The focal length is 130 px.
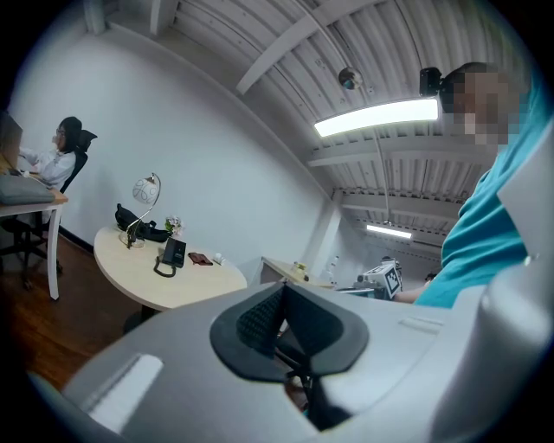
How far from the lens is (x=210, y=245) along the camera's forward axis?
156.0cm

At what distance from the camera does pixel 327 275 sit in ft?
10.307

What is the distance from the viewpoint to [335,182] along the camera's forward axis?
2968 mm

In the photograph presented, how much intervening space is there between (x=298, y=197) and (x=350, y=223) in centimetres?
254.9

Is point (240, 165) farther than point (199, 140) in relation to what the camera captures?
Yes

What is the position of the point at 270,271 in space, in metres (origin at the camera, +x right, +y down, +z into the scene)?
(-0.129, 0.834, 2.057)

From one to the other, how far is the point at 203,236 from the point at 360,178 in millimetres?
2966

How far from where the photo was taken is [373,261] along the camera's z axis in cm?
391.2

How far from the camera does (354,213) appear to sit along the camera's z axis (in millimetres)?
3905

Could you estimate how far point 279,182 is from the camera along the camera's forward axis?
82.12 inches

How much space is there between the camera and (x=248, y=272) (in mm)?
1991

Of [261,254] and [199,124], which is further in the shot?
[261,254]

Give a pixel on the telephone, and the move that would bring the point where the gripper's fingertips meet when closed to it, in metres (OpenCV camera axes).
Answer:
(172, 253), offset (-0.565, 0.124, 0.460)

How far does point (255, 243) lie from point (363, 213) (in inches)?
136.10

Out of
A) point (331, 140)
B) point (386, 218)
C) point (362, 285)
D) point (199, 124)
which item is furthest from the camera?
point (386, 218)

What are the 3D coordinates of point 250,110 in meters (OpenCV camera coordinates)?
(-0.368, -1.466, 1.416)

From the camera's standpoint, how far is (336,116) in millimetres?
940

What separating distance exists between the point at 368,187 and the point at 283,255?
233.7 centimetres
